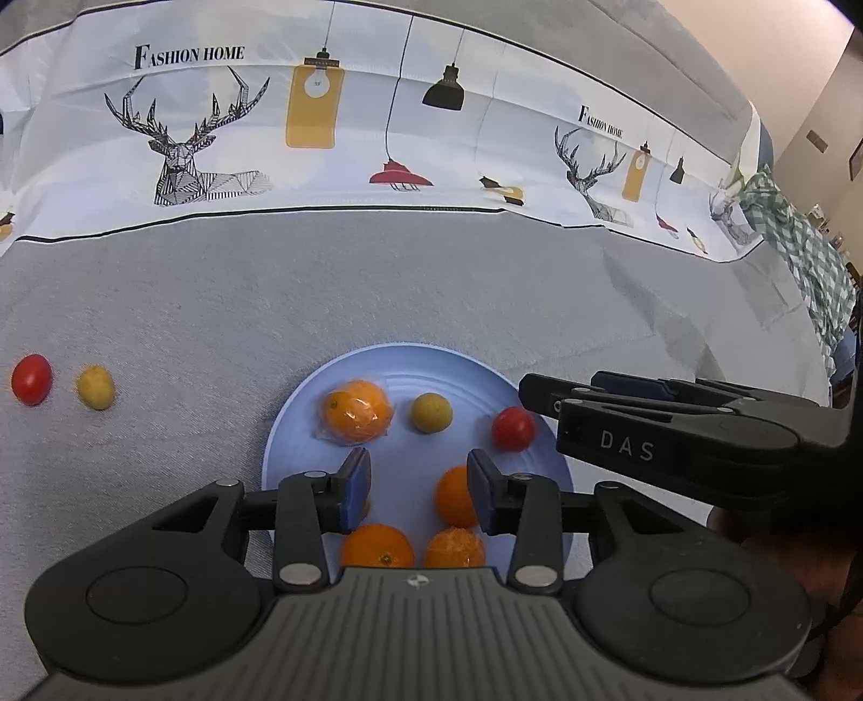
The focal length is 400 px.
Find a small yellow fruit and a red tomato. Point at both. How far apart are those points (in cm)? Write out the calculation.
Small yellow fruit: at (94, 383), depth ≈ 18.3 cm
Red tomato: at (513, 429), depth ≈ 26.6 cm
Offset in the image plane ≈ 26.2 cm
Depth offset = 26.6 - 18.3 = 8.3 cm
Total distance = √(offset in the image plane² + depth offset²) = √(26.2² + 8.3²) = 27.5 cm
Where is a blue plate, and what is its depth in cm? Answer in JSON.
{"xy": [409, 461], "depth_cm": 25.2}
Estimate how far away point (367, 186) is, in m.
0.412
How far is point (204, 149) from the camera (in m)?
0.354
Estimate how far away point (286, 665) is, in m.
0.040
